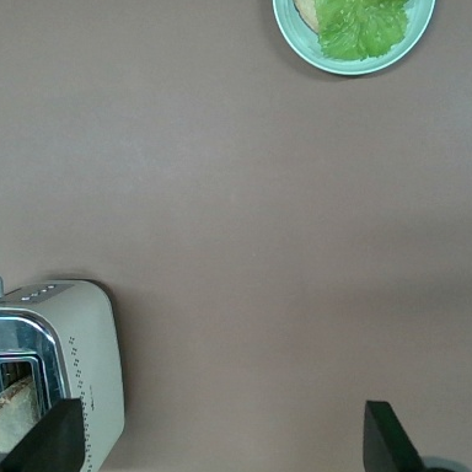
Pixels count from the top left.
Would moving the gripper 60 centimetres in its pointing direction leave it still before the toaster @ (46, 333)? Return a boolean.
False

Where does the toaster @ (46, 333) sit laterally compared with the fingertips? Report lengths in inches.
8.4 left

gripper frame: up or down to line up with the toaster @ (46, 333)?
down

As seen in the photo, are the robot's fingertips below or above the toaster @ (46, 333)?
Below

